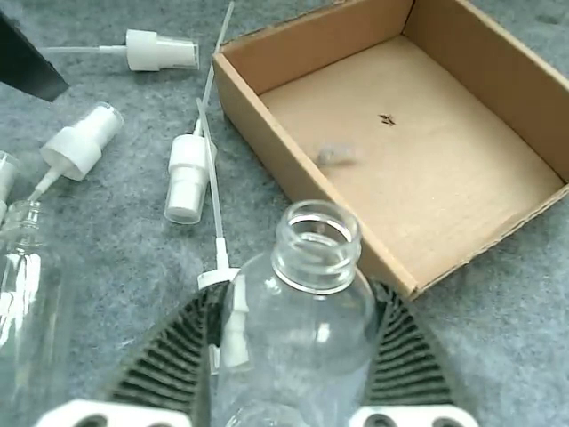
Identify the one closer to the camera: pixel column 63, row 290 or the empty cardboard box seen at column 427, row 151.
pixel column 63, row 290
Identify the one closer to the camera: pixel column 362, row 150 or pixel column 74, row 248.
pixel column 74, row 248
Identify the one closer to the camera: pixel column 327, row 101 or pixel column 266, row 243.
pixel column 266, row 243
